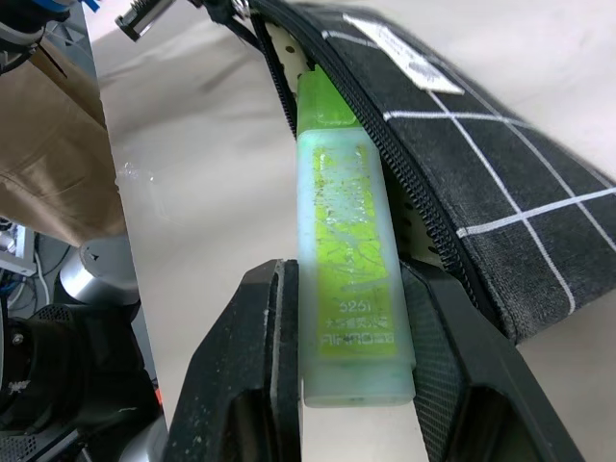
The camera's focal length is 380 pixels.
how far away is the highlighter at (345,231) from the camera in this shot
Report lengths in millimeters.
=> 94 millimeters
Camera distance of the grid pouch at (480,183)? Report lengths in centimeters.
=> 11.5 centimeters
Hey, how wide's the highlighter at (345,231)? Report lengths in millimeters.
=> 24 millimeters
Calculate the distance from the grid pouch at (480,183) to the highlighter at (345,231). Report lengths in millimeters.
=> 50 millimeters
